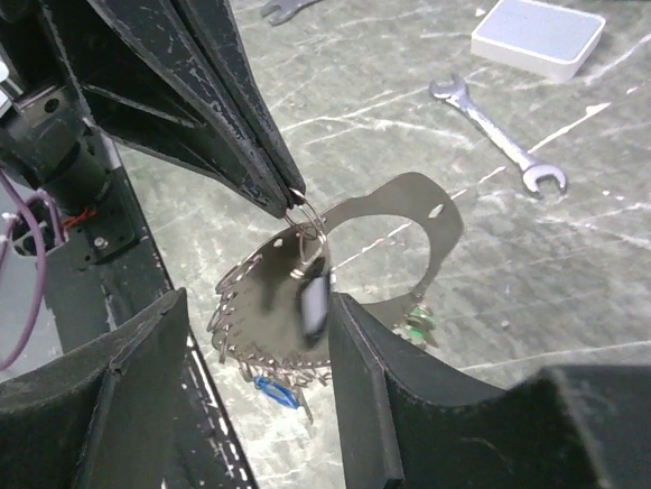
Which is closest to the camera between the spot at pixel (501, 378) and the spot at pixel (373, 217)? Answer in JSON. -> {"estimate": "spot at pixel (501, 378)"}
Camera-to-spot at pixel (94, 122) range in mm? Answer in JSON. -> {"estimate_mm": 168}
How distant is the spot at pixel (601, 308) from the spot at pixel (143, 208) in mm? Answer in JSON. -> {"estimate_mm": 431}
